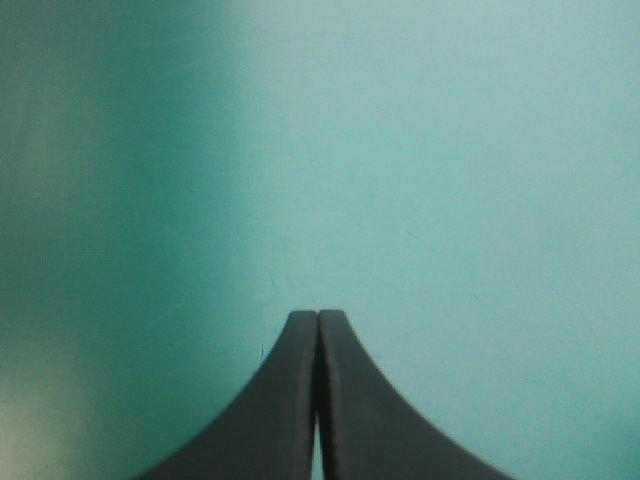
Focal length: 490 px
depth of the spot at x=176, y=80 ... 37.0 centimeters.
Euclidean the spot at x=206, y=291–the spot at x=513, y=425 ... 21.3 centimeters.
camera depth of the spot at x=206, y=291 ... 31.8 centimeters.
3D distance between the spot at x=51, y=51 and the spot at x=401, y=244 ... 29.0 centimeters.
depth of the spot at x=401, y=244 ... 35.1 centimeters.
